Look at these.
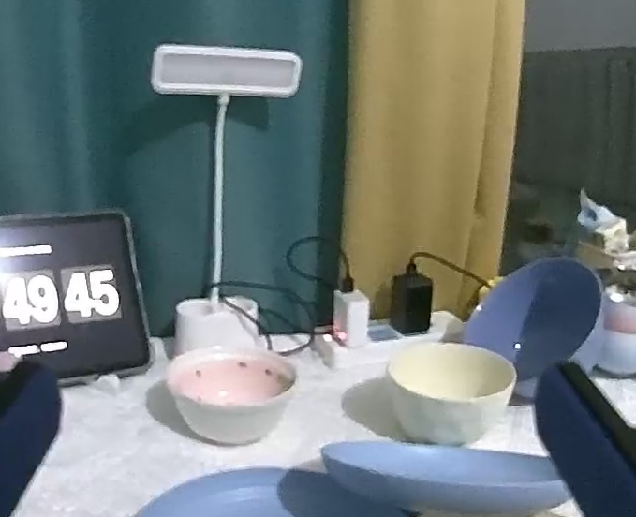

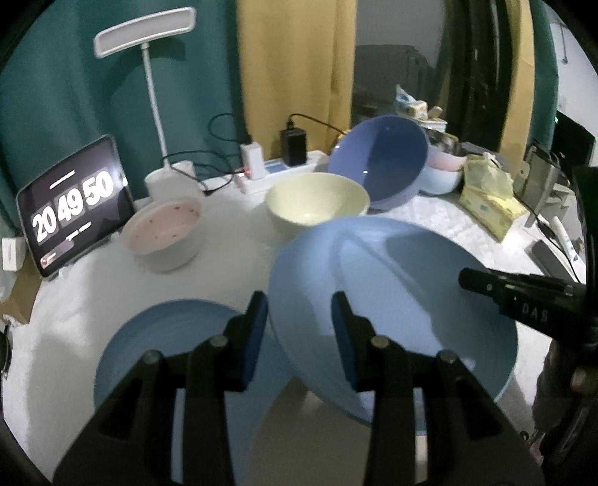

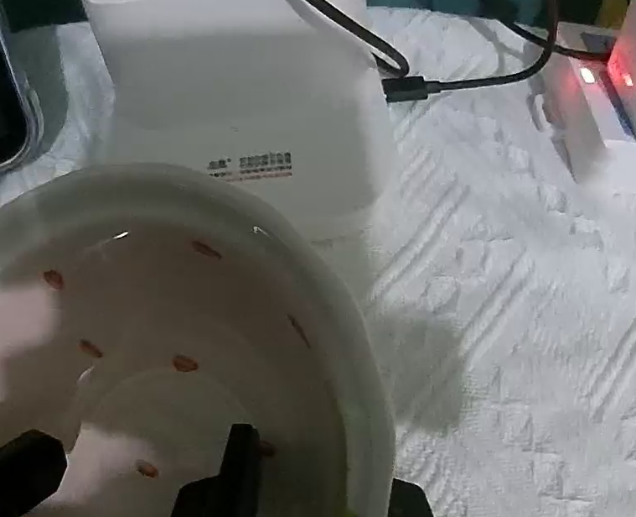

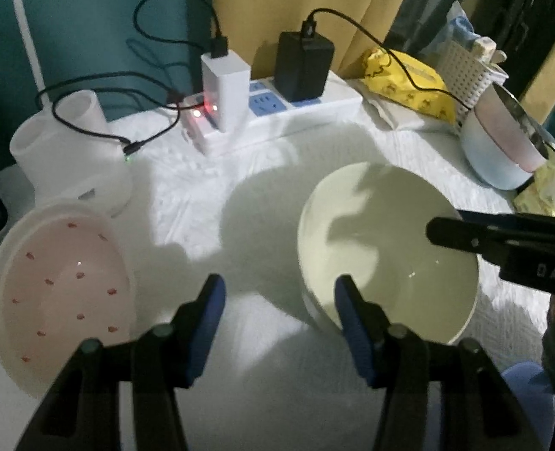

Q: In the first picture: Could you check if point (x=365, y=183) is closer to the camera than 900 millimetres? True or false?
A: True.
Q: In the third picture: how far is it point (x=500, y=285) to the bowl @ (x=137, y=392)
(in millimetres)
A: Around 104 millimetres.
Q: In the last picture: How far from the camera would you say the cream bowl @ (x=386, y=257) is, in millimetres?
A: 185 millimetres from the camera.
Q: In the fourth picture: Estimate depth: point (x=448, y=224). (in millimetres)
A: Estimated at 138 millimetres.
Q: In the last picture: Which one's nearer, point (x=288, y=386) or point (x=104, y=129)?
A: Looks like point (x=288, y=386).
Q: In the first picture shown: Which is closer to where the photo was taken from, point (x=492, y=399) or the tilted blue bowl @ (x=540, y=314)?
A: Point (x=492, y=399) sits closer.
